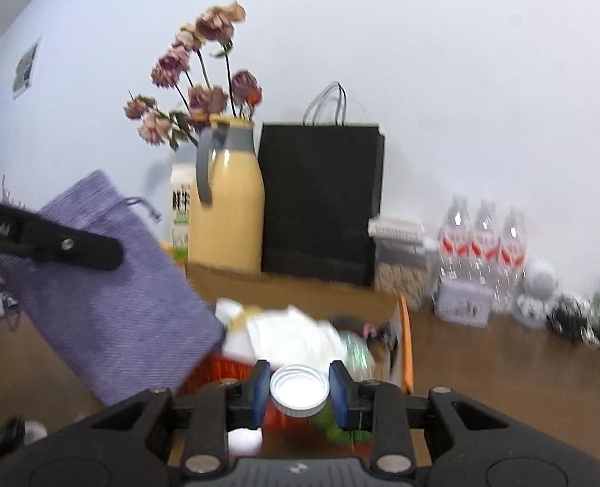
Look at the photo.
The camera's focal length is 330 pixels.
[request] Distance of the purple cloth pouch at 124,291 from the lens?
[1] 0.112 meters
[2] 0.243 meters
[3] 0.076 meters
[4] 0.165 meters
[reply] [4] 0.165 meters
[request] Quick one: depth of the surface at 163,352?
[1] 0.046 meters
[2] 0.113 meters
[3] 0.175 meters
[4] 0.072 meters
[reply] [3] 0.175 meters
[request] Where along the depth axis is the white ribbed cap at 299,390, counting from the camera?
[1] 0.073 meters
[2] 0.118 meters
[reply] [2] 0.118 meters
[request] Which one is deeper in the image, the surface at 580,291 or the surface at 533,383?
[1] the surface at 580,291
[2] the surface at 533,383
[reply] [1] the surface at 580,291
[request] From where this photo was taken, how far away is the surface at 508,324?
[1] 0.245 meters
[2] 0.518 meters
[reply] [2] 0.518 meters
[request] Can you measure the white ribbed cap at 299,390 to the purple cloth pouch at 124,291?
[1] 0.115 meters
[2] 0.251 meters
[reply] [1] 0.115 meters
[request] Tell me the distance from the camera to the surface at 558,194.
[1] 0.530 meters
[2] 3.192 meters
[3] 1.755 meters
[4] 0.965 meters
[reply] [1] 0.530 meters
